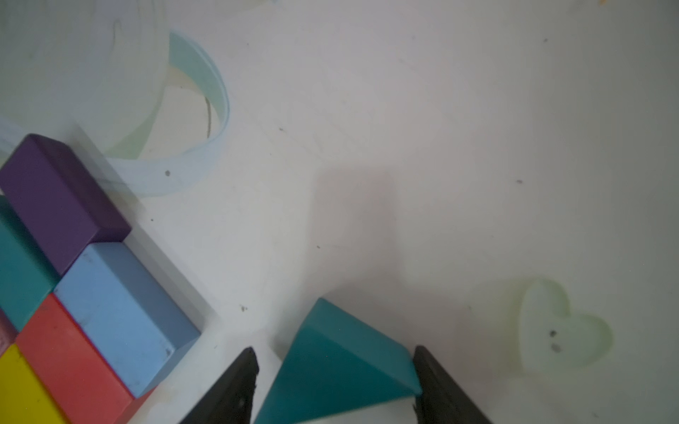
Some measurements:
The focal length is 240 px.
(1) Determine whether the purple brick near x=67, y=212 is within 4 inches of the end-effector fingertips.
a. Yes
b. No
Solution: b
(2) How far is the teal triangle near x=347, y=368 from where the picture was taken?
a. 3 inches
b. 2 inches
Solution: a
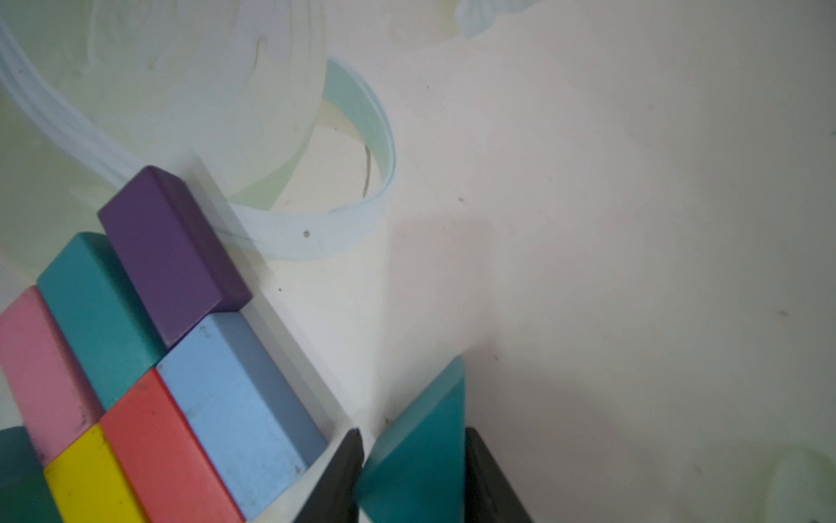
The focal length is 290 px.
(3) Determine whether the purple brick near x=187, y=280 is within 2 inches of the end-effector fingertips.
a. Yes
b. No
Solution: b
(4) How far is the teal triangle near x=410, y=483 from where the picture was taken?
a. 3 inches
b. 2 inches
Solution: a
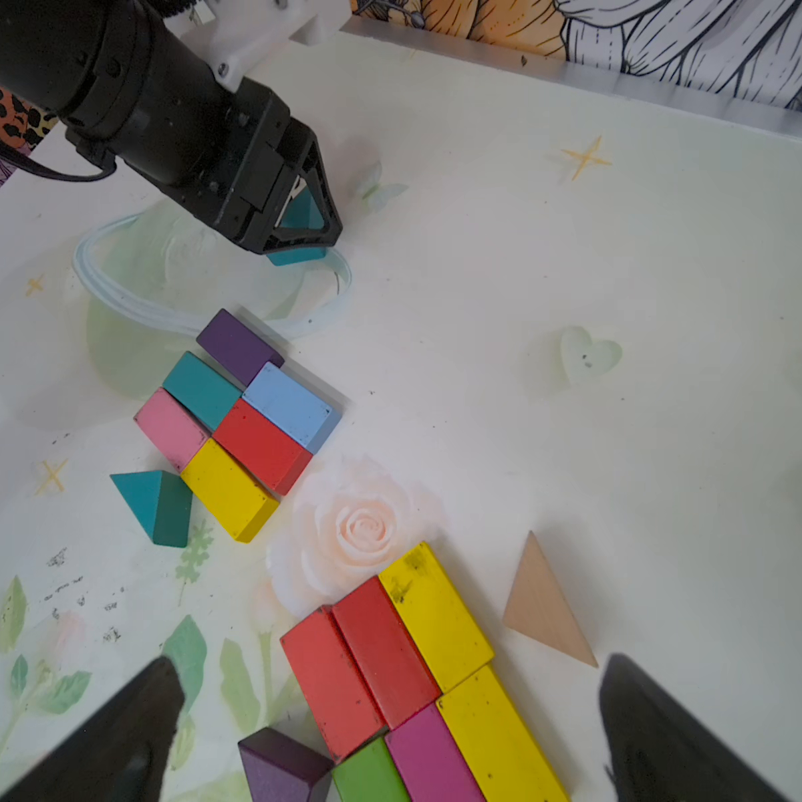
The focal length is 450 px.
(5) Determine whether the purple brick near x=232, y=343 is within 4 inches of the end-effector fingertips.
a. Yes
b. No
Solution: b
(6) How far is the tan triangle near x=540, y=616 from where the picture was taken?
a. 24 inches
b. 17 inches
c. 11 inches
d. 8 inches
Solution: d
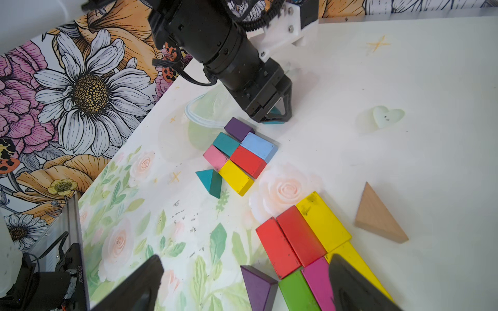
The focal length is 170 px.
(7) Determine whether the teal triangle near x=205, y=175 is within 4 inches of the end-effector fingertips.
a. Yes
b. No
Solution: b
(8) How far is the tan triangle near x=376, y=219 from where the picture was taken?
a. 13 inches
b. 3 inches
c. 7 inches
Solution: c
